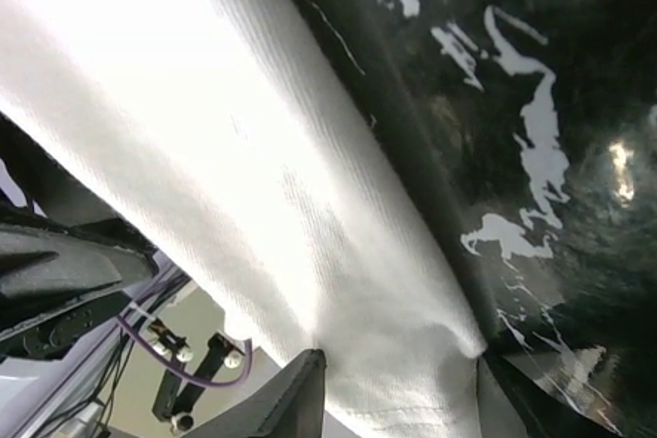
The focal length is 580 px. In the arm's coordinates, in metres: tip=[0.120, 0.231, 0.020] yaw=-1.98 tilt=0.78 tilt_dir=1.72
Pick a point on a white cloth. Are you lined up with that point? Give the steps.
White cloth: pixel (146, 48)
Spot straight below the gripper: (400, 359)
Gap right in the image ≈ -0.054 m
Gap up in the image ≈ 0.072 m
Image right, in the arm's axes = (cos(yaw), sin(yaw)) = (cos(-1.98), sin(-1.98)) = (-0.398, -0.917)
Image up, in the arm's axes = (-sin(yaw), cos(yaw)) = (0.917, -0.398)
Move = gap right × image right + gap up × image up = -0.054 × (-0.398, -0.917) + 0.072 × (0.917, -0.398) = (0.088, 0.021) m
New position = tip + move = (0.120, 0.231) + (0.088, 0.021) = (0.208, 0.252) m
Distance to move = √(0.088² + 0.021²) = 0.090 m
Lined up (within 0.02 m)? 0.090 ≥ 0.02, so no
